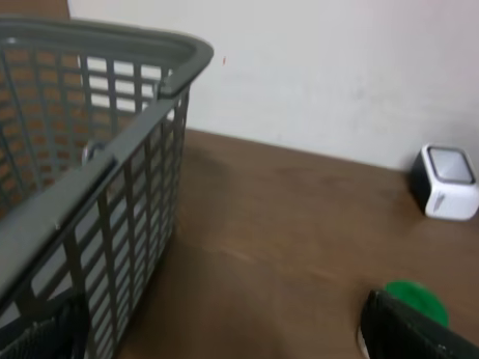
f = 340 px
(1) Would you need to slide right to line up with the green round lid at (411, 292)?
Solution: Yes.
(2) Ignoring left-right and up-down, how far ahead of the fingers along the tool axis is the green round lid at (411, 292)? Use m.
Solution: 0.204 meters.
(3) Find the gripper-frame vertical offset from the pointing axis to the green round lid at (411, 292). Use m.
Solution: 0.188 meters down.
